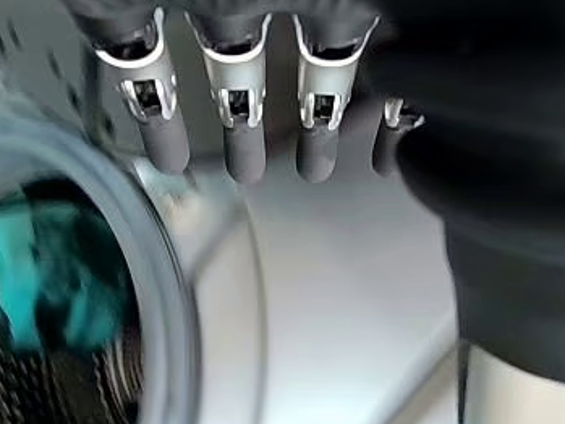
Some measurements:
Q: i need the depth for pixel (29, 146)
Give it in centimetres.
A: 33.8 cm
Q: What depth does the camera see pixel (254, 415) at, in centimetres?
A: 23.8 cm
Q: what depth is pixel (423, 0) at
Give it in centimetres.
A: 5.9 cm
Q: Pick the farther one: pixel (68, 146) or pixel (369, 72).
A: pixel (68, 146)
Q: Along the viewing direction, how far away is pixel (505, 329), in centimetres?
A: 6.9 cm
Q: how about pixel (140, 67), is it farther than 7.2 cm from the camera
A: yes
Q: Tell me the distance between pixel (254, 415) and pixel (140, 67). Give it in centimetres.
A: 17.0 cm
